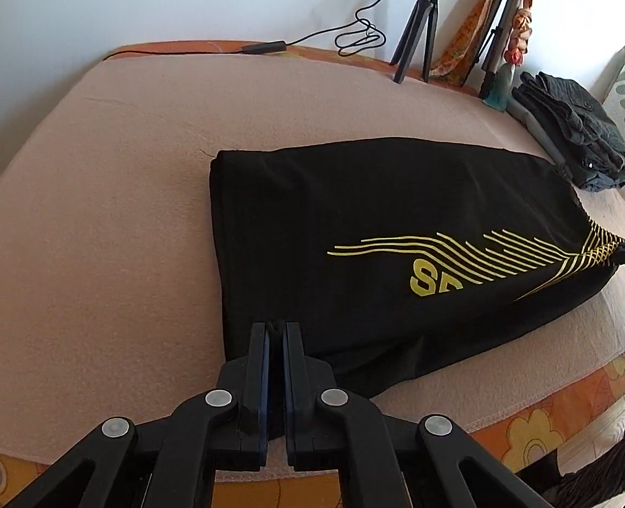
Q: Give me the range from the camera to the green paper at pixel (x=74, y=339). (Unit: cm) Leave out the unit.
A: No green paper in this image
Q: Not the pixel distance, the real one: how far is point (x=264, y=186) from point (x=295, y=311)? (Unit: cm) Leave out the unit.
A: 8.9
